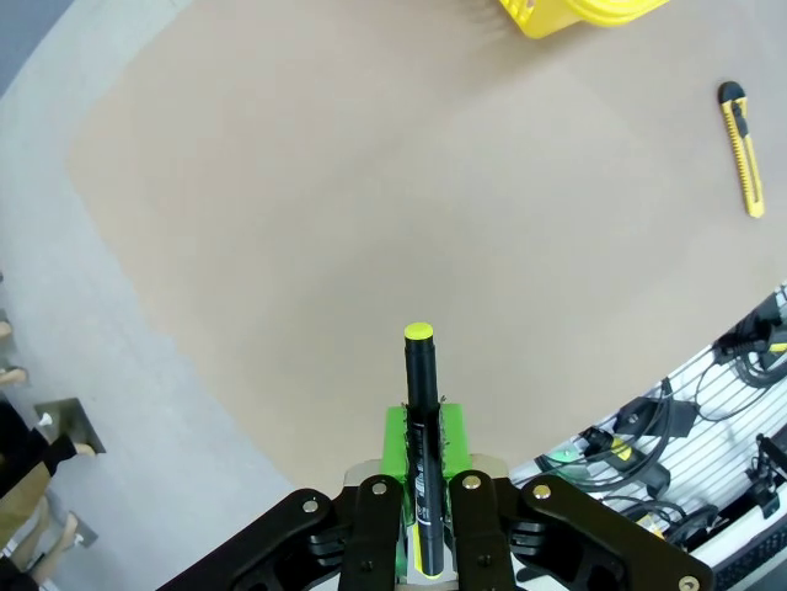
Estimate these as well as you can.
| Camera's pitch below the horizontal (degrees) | 73 |
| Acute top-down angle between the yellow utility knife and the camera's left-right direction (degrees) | 74 |
